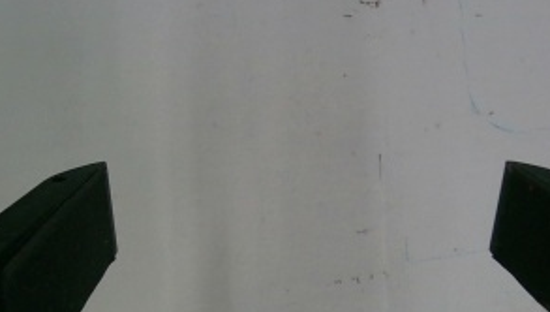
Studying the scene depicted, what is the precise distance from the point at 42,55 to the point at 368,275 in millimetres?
214

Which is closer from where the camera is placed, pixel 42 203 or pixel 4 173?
pixel 42 203

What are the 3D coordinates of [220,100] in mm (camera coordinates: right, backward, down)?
(-30, -223, -30)

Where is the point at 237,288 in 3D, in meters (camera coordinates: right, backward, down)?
(-0.021, -0.223, 0.072)

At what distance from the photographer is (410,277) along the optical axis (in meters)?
0.244

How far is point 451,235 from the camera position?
25.0 cm

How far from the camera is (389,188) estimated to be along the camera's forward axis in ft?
0.795

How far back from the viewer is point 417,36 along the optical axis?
248 millimetres

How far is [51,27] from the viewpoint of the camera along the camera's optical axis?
0.206m

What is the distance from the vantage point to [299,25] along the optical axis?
23.3 centimetres

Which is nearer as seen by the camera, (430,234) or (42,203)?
(42,203)

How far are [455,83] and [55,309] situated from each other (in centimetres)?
24.7

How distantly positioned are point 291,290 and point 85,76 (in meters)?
0.160

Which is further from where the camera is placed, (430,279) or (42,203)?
(430,279)

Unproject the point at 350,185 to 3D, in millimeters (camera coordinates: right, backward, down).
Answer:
(43, -237, 17)

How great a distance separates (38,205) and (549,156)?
0.960ft

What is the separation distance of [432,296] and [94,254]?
220mm

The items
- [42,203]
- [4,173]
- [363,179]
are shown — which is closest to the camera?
[42,203]

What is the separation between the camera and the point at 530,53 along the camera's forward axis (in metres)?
0.264

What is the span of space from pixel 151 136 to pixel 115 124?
19mm

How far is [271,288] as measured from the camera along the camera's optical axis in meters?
0.227

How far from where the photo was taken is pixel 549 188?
0.081 metres

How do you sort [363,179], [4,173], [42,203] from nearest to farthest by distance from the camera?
1. [42,203]
2. [4,173]
3. [363,179]
